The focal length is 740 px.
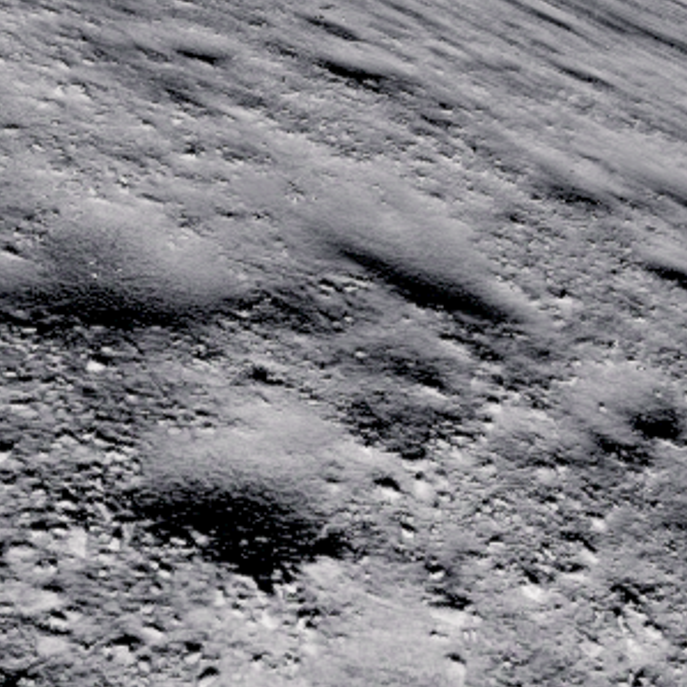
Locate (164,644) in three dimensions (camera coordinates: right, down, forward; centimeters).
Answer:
(-49, 85, 222)

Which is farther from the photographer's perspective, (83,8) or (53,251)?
(83,8)

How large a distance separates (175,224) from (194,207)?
203 mm

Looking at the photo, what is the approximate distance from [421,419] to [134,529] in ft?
4.19

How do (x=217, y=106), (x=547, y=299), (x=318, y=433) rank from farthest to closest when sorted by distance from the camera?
(x=217, y=106) > (x=547, y=299) > (x=318, y=433)

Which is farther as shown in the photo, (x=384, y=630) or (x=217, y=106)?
(x=217, y=106)

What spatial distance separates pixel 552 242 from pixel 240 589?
11.5 feet

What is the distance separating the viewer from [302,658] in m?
2.28

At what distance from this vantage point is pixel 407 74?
268 inches

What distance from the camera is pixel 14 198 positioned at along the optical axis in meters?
3.60

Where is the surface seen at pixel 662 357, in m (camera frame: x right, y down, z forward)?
(1.97, 0.08, 4.27)

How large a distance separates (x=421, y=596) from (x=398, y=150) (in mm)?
3668

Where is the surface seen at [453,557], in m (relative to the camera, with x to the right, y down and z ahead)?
(0.42, 0.79, 2.71)

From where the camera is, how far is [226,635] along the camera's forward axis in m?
2.28

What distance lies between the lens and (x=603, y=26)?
12695 millimetres

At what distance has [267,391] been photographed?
309 cm

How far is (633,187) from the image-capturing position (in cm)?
651

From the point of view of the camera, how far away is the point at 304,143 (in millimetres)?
4986

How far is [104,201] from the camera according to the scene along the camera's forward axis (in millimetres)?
3791

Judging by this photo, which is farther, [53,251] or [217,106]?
[217,106]

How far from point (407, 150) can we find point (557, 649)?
12.7ft

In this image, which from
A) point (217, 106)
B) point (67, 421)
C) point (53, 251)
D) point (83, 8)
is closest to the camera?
point (67, 421)

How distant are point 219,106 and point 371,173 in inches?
42.4
